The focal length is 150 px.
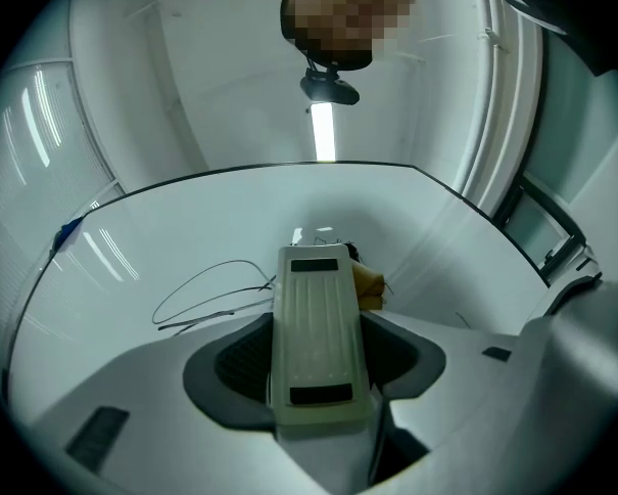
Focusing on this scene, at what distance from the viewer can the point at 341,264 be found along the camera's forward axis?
0.101m

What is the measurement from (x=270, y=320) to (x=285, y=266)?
3.5 cm

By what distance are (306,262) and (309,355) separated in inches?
2.23

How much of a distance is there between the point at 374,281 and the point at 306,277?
0.164ft

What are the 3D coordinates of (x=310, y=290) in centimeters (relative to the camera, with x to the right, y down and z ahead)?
(0.1, 2.7, 9.6)

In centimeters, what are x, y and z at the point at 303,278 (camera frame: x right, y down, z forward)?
(-0.3, 2.0, 9.8)

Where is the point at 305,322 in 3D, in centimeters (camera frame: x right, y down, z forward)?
(-0.2, 4.4, 8.6)

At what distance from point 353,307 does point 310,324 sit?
0.028 meters

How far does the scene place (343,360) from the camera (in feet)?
0.246

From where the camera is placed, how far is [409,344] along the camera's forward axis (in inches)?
1.96

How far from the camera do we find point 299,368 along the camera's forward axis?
0.074 meters

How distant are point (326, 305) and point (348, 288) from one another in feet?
0.058

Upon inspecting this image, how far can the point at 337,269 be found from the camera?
10.0 cm

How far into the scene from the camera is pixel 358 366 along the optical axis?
73mm

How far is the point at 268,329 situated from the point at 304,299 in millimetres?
28

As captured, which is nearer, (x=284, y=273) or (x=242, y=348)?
(x=242, y=348)

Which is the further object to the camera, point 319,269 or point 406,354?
point 319,269

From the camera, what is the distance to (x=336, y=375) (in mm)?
71

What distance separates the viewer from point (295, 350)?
0.079 metres

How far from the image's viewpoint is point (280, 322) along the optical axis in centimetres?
8.6
